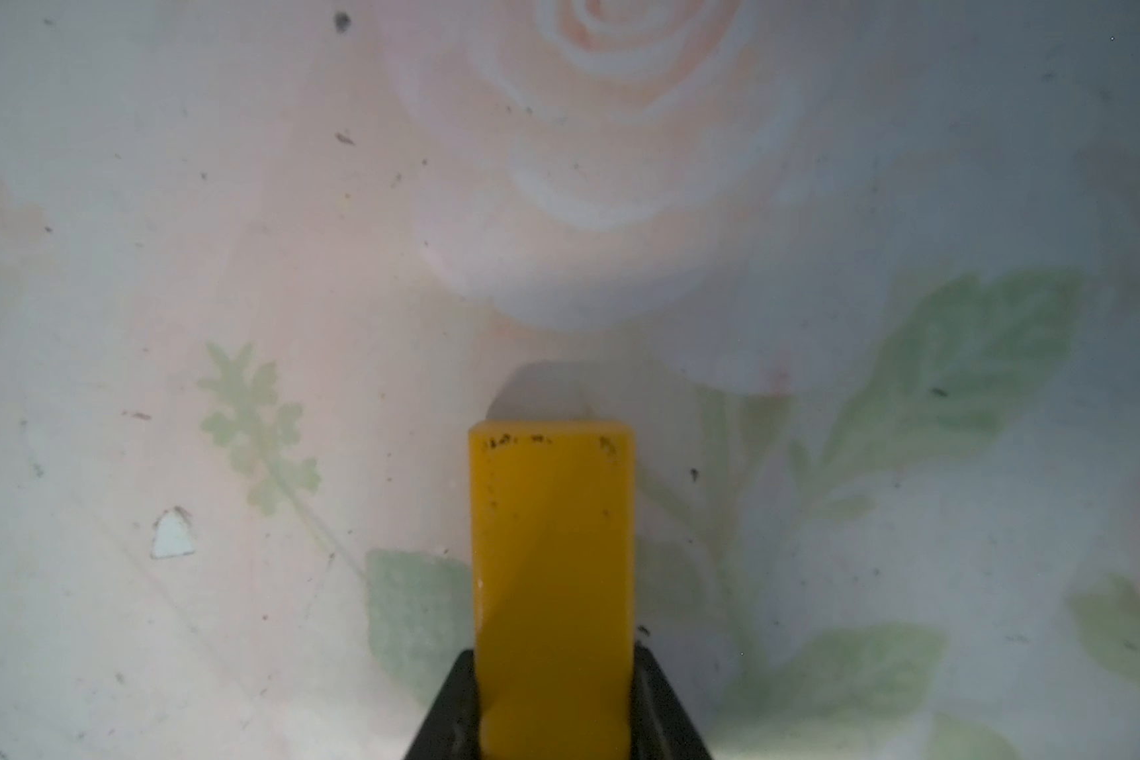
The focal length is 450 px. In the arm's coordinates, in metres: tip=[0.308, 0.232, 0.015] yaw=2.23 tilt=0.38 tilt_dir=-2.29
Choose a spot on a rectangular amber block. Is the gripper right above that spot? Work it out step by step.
Rectangular amber block: at (551, 551)
Spot straight below the gripper: (559, 662)
Offset right in the image ≈ -0.002 m
Offset up in the image ≈ 0.029 m
Image right, in the arm's axes = (cos(yaw), sin(yaw)) = (cos(2.23), sin(2.23)) = (-0.612, 0.790)
Image up, in the arm's axes = (-sin(yaw), cos(yaw)) = (-0.790, -0.612)
Move = offset right · image right + offset up · image up = -0.002 · (-0.612, 0.790) + 0.029 · (-0.790, -0.612) = (-0.022, -0.019) m
Target = tip + move = (0.308, 0.232) + (-0.022, -0.019) = (0.286, 0.213) m
Distance to move = √((-0.022)² + (-0.019)²) = 0.029 m
Lined up (within 0.02 m)? 0.029 ≥ 0.02, so no
